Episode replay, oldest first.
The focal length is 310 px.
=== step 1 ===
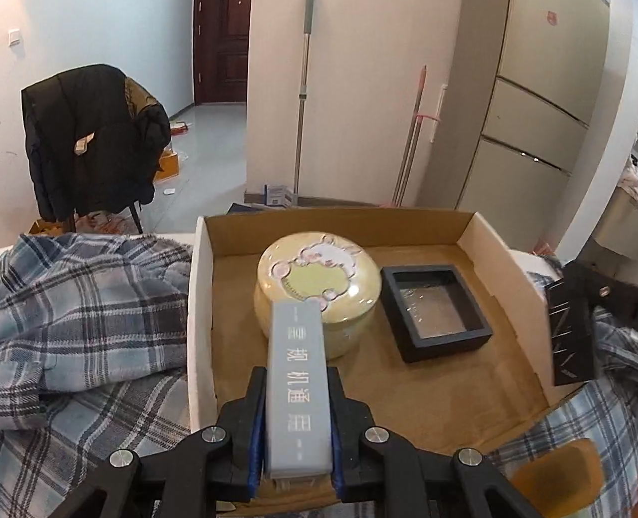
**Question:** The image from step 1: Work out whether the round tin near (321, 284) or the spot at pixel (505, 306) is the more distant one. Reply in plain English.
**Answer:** Depth comparison of the round tin near (321, 284) and the spot at pixel (505, 306): the farther is the spot at pixel (505, 306).

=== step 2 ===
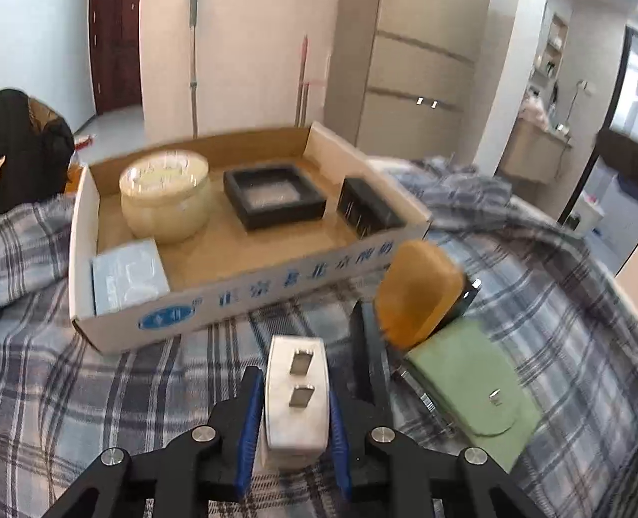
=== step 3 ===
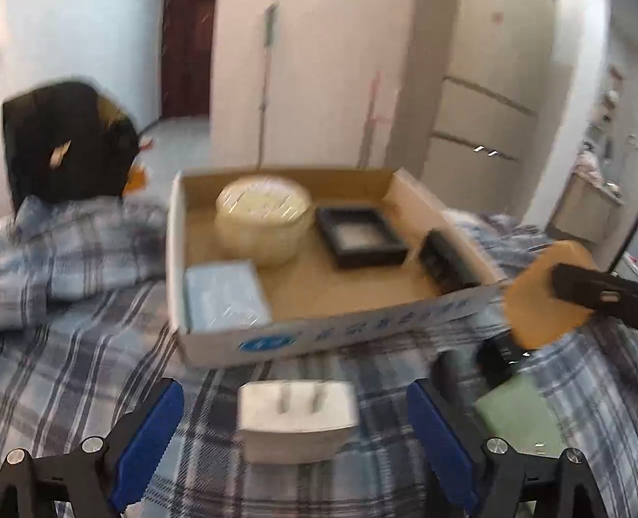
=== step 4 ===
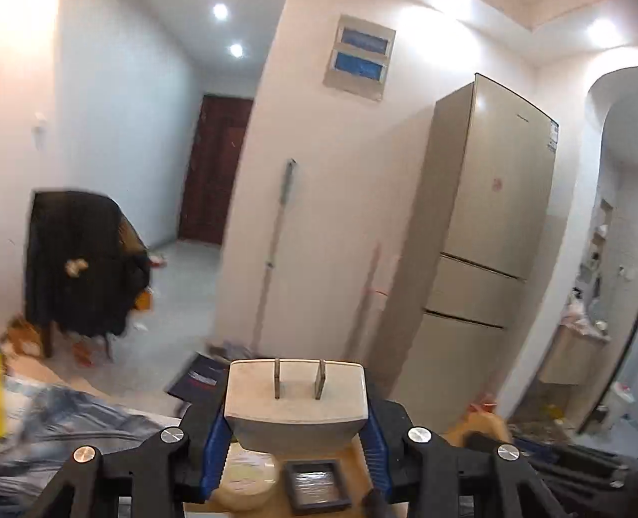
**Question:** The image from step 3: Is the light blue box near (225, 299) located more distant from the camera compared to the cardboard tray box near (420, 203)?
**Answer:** No

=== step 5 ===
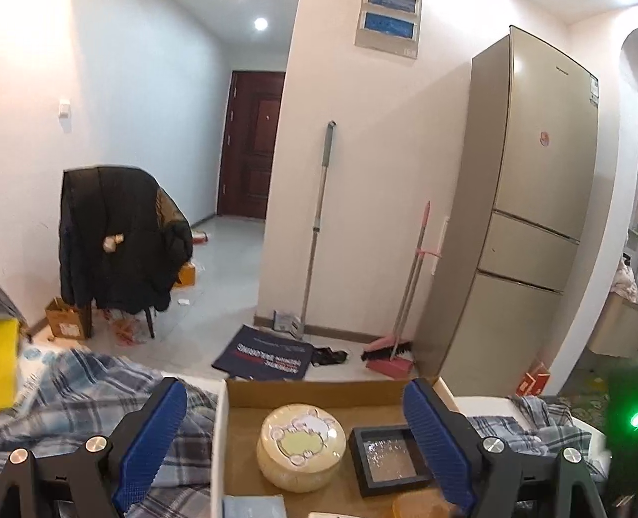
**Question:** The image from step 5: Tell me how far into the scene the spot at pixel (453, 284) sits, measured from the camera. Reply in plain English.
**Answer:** In camera coordinates, the spot at pixel (453, 284) has a depth of 1345 millimetres.

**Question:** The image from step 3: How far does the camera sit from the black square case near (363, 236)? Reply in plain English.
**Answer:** Along the camera's viewing axis, the black square case near (363, 236) is 285 millimetres out.

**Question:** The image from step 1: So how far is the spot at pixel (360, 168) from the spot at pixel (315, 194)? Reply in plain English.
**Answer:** The direct distance between the spot at pixel (360, 168) and the spot at pixel (315, 194) works out to 288 millimetres.

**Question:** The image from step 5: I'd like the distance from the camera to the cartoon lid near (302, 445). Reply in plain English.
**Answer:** The depth of the cartoon lid near (302, 445) is 204 millimetres.

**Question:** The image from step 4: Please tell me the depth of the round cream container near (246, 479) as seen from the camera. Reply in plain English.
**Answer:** The round cream container near (246, 479) sits 235 millimetres from the camera.

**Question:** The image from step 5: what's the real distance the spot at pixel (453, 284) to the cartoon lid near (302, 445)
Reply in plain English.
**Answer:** The direct distance between the spot at pixel (453, 284) and the cartoon lid near (302, 445) works out to 1310 millimetres.

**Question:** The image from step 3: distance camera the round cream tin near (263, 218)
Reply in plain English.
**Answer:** The round cream tin near (263, 218) sits 210 millimetres from the camera.

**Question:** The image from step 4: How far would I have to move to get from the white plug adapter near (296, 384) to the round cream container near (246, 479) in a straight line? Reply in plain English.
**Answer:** The direct distance between the white plug adapter near (296, 384) and the round cream container near (246, 479) works out to 233 millimetres.

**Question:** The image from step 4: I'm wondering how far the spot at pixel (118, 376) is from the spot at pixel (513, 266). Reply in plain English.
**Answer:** A straight line from the spot at pixel (513, 266) to the spot at pixel (118, 376) would be 2003 millimetres long.

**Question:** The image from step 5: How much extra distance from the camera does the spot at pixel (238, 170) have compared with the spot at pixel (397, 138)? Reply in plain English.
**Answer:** The front-to-back separation from the spot at pixel (397, 138) back to the spot at pixel (238, 170) is 2655 millimetres.

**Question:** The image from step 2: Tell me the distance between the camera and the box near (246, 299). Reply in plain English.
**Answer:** The box near (246, 299) has a depth from the camera of 168 millimetres.

